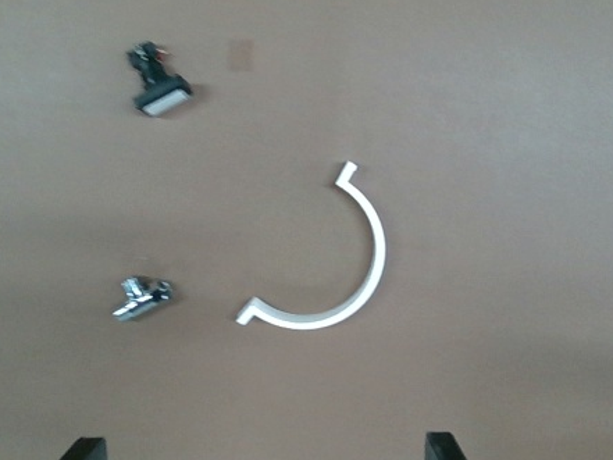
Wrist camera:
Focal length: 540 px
Relative to the camera, the button at 142,299 sits at a depth of 54.4 cm.
Measured from the camera, point 196,249 is 55.2 cm away.
The camera depth at point 160,253 is 55.3 cm.
The z-distance from the camera to point 528,143 is 53.6 cm.
The 3D distance between point 462,299 and the button at 142,299 comes to 32.8 cm.
The range from the camera to point 410,71 is 52.9 cm.
In this image, the depth of point 474,325 is roughly 55.9 cm.
The distance between the lens and point 462,299 is 55.6 cm.
